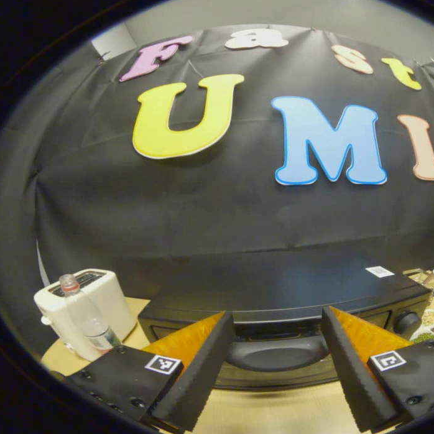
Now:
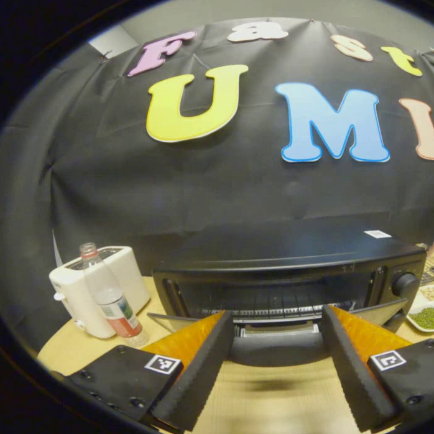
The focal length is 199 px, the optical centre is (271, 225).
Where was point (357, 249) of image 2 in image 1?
[361, 293]
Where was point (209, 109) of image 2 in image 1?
[200, 123]
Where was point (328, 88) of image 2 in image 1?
[327, 103]
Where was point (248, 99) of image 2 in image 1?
[242, 114]
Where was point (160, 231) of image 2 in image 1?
[145, 254]
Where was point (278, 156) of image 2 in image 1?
[271, 179]
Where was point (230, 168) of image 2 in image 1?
[220, 190]
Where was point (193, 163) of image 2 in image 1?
[180, 182]
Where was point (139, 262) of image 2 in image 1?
[123, 287]
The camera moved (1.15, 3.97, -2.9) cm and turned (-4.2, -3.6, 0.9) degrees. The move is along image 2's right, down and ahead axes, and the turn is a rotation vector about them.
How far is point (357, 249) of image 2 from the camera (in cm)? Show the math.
Match in image 1: (361, 293)
Lens distortion: too large to triangulate
Depth by eye ≈ 23.2 cm
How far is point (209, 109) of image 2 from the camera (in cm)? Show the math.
Match in image 1: (200, 123)
Lens distortion: too large to triangulate
Depth by eye ≈ 48.4 cm
